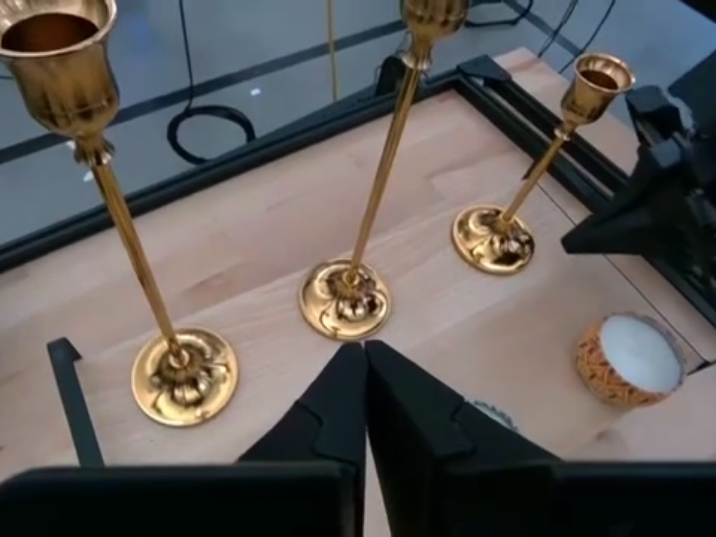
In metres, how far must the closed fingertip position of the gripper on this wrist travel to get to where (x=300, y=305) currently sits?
0.235

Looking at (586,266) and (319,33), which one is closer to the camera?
(586,266)

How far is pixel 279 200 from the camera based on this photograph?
58.0 cm

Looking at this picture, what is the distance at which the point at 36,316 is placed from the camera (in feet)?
1.490

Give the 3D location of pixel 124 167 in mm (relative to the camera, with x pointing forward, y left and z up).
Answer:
(1624, 818, 353)

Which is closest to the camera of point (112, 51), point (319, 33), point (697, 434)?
point (697, 434)

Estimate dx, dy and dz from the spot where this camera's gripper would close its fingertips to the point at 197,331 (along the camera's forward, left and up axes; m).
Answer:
(0.203, 0.107, -0.022)

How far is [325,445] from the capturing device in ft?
0.201

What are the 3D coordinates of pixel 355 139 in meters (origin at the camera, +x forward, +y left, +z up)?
(0.657, 0.004, 0.174)

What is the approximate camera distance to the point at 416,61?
0.189 meters

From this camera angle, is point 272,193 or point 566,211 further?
point 272,193

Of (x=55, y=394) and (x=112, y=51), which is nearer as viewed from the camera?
(x=55, y=394)

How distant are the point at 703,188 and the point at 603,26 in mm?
2830

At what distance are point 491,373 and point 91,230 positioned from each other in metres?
0.438

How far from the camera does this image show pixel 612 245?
34.1 cm

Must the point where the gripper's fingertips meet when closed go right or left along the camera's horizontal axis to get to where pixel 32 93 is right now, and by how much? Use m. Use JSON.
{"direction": "left", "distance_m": 0.077}

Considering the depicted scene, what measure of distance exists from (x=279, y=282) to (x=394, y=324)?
0.089m

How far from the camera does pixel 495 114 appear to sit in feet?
2.336

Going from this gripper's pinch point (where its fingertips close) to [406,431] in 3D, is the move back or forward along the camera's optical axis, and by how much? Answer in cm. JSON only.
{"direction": "back", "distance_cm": 3.7}

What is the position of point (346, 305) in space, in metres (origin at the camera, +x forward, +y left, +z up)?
(0.339, 0.009, -0.026)

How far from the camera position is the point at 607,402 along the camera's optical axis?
337 mm

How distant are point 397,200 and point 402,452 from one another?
0.546 meters

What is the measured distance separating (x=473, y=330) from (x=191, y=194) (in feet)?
1.230

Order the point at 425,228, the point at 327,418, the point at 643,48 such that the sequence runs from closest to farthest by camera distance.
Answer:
the point at 327,418 < the point at 425,228 < the point at 643,48

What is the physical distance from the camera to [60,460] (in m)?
0.391

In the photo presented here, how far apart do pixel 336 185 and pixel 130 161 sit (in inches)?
51.99

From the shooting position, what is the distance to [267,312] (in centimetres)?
33.9
